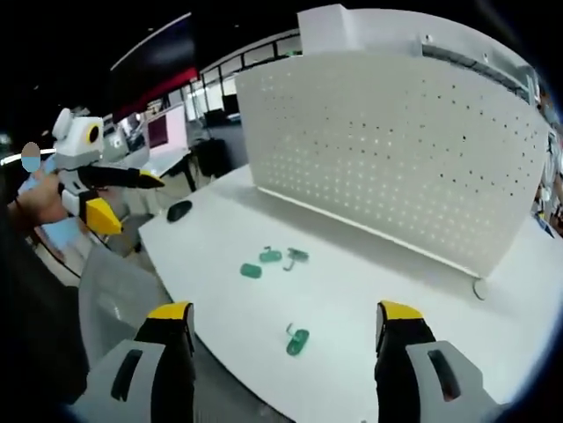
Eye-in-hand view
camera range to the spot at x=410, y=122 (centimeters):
22
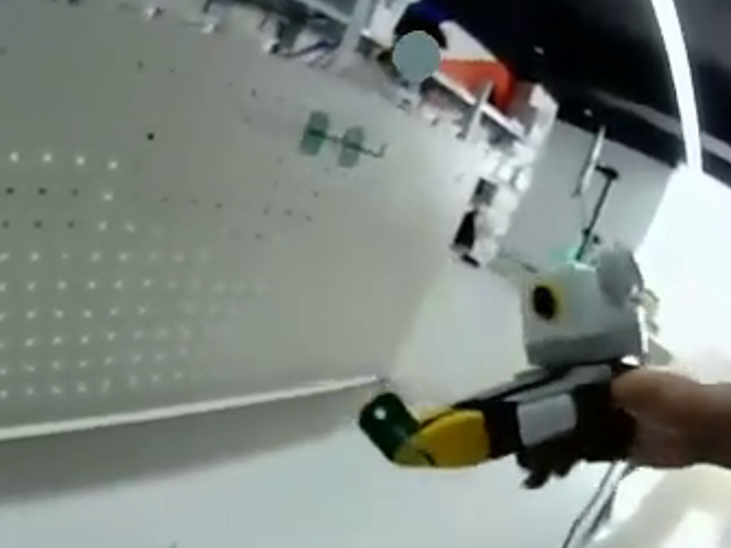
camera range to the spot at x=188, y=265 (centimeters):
39
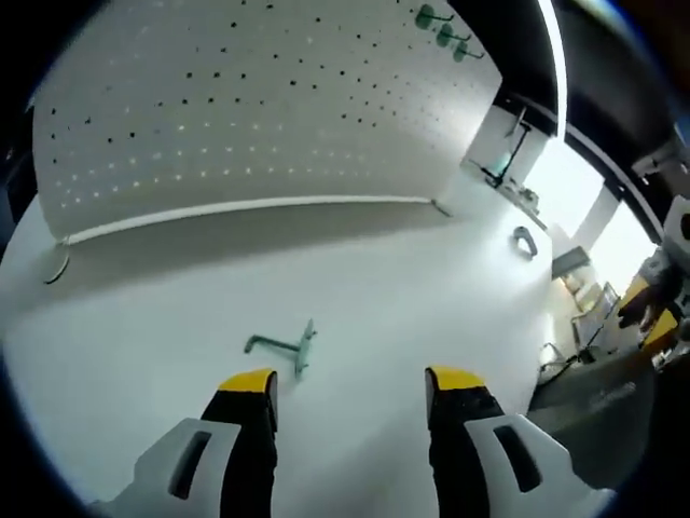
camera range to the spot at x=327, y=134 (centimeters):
24
